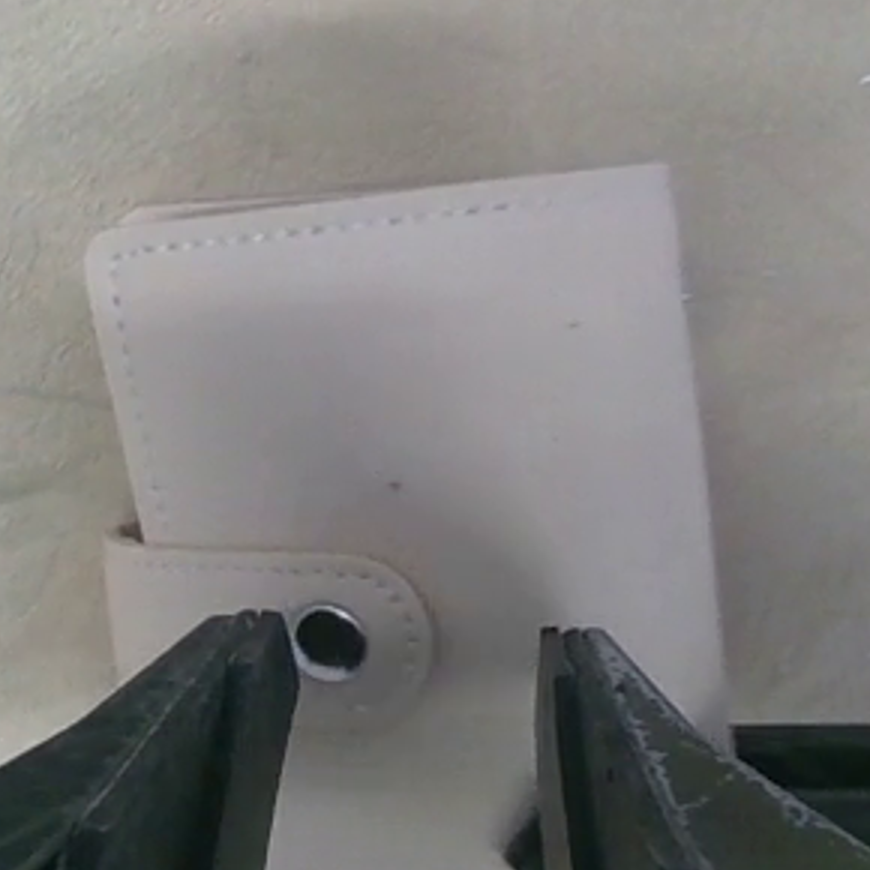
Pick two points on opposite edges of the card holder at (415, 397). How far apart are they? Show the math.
Physical size ≈ 7.6 cm
Opposite edges: (110, 620), (714, 568)
Apparent size = √((714 - 110)² + (620 - 568)²) = 606 px
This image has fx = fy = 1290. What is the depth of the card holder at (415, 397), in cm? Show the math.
Distance from the camera = focal length × physical size / apparent size = 1290 × 7.6 / 606 = 16.2 cm
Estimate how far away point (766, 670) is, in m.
0.23
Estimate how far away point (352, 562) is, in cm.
15.8
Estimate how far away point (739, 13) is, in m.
0.22
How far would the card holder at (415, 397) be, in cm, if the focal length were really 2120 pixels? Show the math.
Distance from the camera = focal length × physical size / apparent size = 2120 × 7.6 / 606 = 26.6 cm
